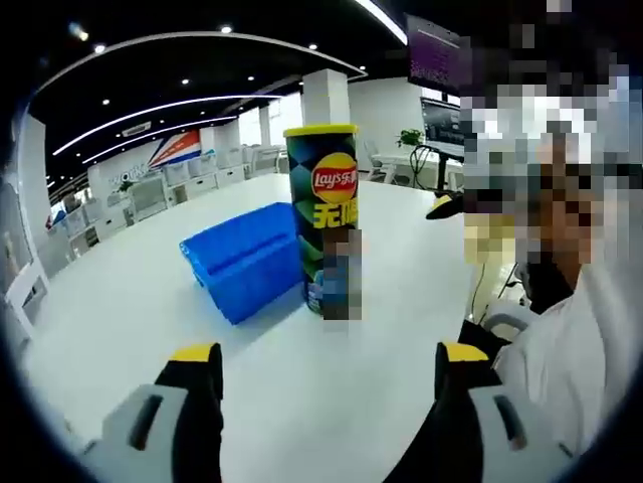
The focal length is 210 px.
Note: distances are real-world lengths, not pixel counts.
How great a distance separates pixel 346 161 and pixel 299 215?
66 millimetres

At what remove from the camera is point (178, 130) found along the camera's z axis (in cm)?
502.9

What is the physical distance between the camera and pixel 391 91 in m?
3.703

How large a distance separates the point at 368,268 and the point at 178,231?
1.877ft

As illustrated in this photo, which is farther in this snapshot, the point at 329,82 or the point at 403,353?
the point at 329,82

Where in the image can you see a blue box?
(246, 256)

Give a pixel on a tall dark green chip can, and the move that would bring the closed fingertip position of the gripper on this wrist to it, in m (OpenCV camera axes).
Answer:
(323,215), offset (-0.002, -0.076, 0.062)

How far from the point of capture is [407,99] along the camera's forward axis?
3598mm

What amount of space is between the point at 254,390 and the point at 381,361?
0.130 meters

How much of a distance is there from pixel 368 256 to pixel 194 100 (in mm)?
5630

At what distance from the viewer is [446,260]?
337 millimetres

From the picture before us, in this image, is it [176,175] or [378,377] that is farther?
[176,175]

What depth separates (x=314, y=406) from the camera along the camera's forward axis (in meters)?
0.149

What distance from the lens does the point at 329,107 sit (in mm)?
3576

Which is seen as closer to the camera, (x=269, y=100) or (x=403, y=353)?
(x=403, y=353)

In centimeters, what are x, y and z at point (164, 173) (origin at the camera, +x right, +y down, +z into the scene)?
(-175.6, -76.2, 166.2)

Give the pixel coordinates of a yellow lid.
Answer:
(322, 130)

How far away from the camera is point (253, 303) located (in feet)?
0.812

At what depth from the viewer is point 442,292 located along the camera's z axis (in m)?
0.267

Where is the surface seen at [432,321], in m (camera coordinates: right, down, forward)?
(0.127, 0.093, 0.225)

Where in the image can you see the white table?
(112, 302)
